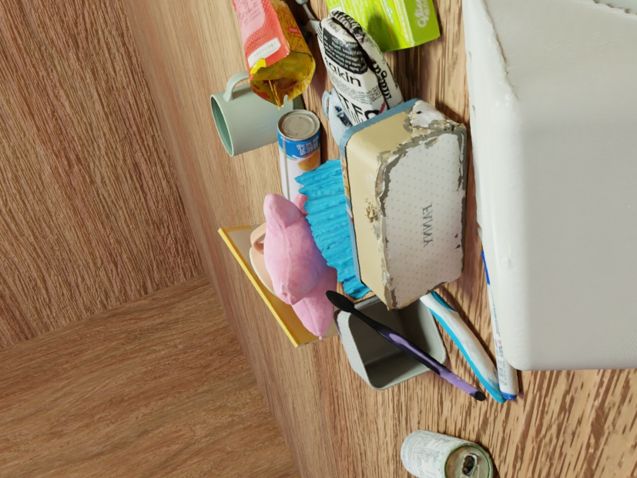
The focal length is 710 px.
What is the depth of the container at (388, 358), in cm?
79.2
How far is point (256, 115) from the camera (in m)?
0.871
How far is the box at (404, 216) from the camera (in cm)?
59.1
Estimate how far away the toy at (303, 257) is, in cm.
79.2
